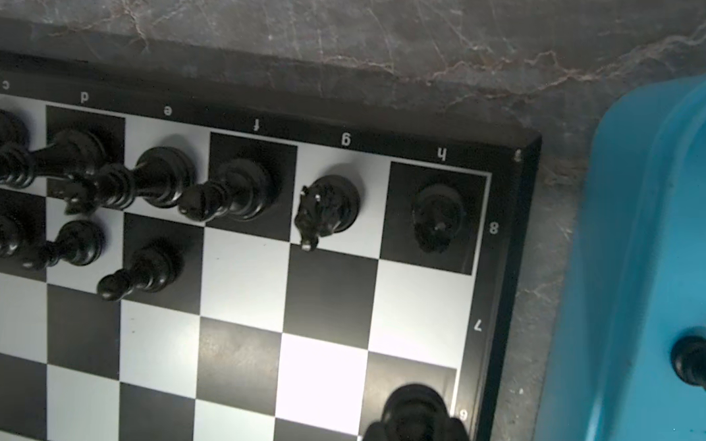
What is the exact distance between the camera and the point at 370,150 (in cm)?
14.3

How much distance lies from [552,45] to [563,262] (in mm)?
71

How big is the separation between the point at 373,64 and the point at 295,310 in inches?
3.38

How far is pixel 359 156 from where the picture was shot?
0.145 meters

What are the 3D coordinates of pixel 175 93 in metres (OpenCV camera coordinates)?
(-0.059, -0.041, 0.157)

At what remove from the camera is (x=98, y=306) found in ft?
0.602

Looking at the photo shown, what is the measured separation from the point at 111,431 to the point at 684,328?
218mm

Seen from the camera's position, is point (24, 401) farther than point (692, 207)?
Yes

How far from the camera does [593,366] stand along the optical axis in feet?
0.359

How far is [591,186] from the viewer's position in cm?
13.2

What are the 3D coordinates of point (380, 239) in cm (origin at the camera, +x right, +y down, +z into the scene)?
(1.0, 0.6, 14.9)

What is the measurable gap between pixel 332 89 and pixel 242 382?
10.6 cm

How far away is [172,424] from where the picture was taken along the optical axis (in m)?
0.186

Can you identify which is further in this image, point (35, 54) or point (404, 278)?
point (35, 54)

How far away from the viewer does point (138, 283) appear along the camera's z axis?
161mm

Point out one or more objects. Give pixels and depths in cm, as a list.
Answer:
- black pawn [413, 406]: 10.0 cm

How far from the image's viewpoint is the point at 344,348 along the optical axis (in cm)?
16.1

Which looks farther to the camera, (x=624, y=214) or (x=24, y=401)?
(x=24, y=401)
